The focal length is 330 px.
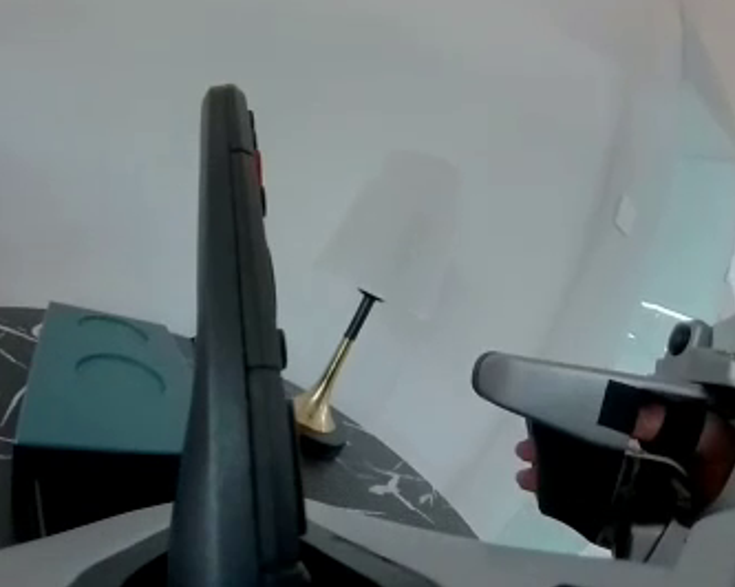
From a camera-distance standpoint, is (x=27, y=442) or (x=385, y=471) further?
(x=385, y=471)

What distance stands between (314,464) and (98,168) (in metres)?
0.575

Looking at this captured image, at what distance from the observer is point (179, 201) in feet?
1.604

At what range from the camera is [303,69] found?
0.528m

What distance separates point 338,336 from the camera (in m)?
0.648

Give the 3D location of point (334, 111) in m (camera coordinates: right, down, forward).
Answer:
(-0.041, -0.319, 0.564)

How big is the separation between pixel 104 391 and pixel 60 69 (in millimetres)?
585

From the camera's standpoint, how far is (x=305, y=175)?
56.6 centimetres

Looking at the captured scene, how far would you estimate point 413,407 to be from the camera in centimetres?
74.0

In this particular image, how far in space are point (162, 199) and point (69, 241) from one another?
188 millimetres

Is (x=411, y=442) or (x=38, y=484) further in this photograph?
(x=411, y=442)

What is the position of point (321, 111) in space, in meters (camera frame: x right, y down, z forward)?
(-0.063, -0.318, 0.555)

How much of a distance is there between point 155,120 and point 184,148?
7.1 cm

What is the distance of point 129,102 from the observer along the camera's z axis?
0.419 metres

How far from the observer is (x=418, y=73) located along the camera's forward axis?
24.02 inches

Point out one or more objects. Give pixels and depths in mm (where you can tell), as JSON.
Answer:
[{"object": "teal container", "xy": [100, 402], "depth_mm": 176}, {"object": "remote", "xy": [235, 358]}]

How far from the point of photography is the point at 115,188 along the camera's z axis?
1.437ft

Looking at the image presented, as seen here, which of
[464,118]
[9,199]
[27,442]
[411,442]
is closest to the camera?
[27,442]
